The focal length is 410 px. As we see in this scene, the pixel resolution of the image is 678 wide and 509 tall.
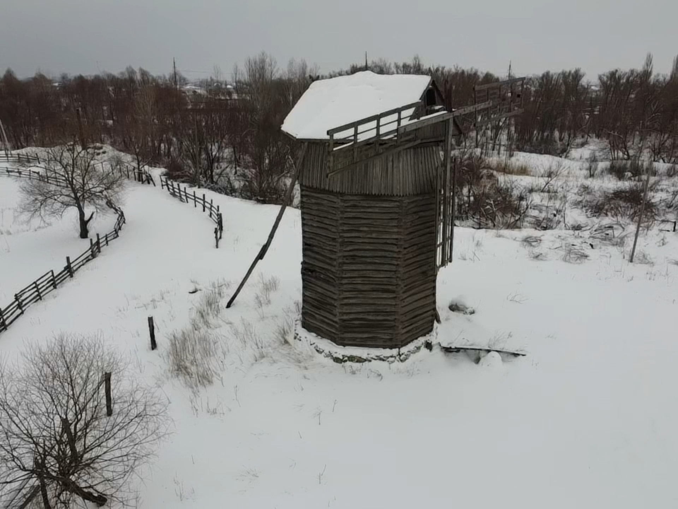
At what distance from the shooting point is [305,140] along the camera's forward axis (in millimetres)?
10172

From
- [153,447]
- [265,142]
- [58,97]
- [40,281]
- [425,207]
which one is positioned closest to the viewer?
[153,447]

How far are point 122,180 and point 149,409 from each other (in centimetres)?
2040

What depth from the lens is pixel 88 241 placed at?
23719 mm

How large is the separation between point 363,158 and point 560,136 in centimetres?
5152

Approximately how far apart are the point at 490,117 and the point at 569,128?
160 feet

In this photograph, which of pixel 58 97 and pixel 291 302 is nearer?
pixel 291 302

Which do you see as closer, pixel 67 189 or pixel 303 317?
pixel 303 317

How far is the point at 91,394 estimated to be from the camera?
8430 millimetres

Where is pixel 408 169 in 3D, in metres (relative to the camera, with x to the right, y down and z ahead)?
(1.66, -2.04, 9.95)

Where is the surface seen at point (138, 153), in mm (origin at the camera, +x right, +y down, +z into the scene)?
(-18053, -9114, 37250)

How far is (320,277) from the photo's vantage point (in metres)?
11.2

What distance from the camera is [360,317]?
11.0m

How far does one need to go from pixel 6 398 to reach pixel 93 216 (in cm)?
2274

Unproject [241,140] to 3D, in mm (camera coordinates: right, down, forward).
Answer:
(-9183, -10717, 39031)

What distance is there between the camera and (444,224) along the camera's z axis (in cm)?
1058

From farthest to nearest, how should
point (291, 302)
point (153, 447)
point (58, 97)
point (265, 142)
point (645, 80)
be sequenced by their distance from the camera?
point (58, 97) → point (645, 80) → point (265, 142) → point (291, 302) → point (153, 447)

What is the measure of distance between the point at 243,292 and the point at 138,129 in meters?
30.0

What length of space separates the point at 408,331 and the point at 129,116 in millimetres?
42385

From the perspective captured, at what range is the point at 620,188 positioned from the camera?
1183 inches

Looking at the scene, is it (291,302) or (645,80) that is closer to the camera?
(291,302)

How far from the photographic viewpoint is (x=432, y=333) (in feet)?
39.1

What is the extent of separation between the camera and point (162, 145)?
48.9 m
